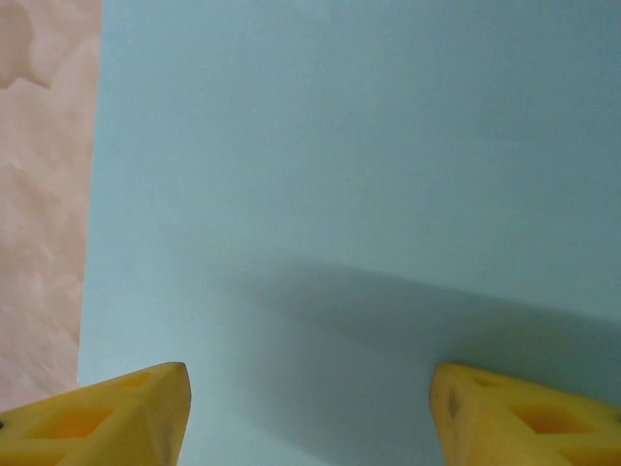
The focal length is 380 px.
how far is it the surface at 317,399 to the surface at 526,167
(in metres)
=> ~0.082 m
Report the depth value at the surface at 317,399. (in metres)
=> ~0.112 m
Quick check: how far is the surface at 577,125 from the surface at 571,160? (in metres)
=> ~0.006 m
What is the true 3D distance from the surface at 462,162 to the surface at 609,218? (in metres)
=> ~0.027 m
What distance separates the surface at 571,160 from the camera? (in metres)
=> ~0.068 m
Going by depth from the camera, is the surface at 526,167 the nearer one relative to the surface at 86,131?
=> Yes
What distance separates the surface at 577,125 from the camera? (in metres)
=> ~0.066 m
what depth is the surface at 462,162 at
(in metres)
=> ~0.076 m
